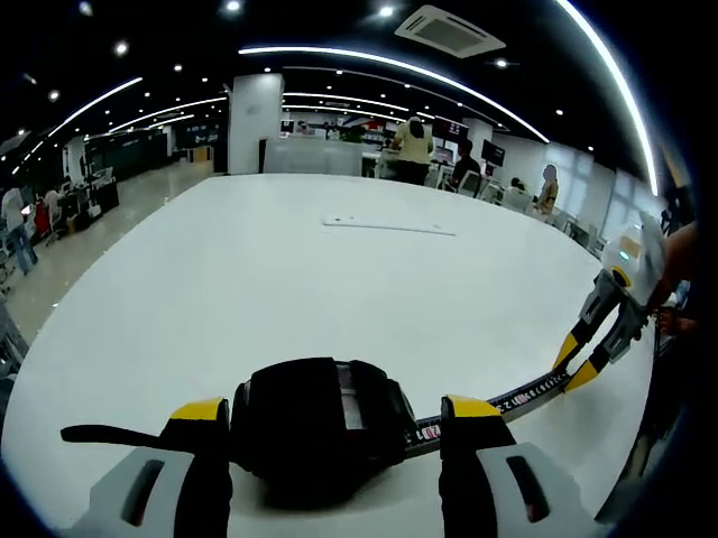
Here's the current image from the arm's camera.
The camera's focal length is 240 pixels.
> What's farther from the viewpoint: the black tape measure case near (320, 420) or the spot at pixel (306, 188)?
The spot at pixel (306, 188) is the farther one.
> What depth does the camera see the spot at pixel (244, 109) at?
Estimated at 400.6 centimeters.
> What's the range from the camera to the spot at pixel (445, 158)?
368.0 centimeters, roughly.
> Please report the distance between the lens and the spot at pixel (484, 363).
Approximately 19.8 centimeters.
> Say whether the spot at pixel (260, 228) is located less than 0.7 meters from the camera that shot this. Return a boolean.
True
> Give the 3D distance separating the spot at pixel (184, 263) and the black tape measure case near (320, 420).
Roughly 31.6 centimeters.
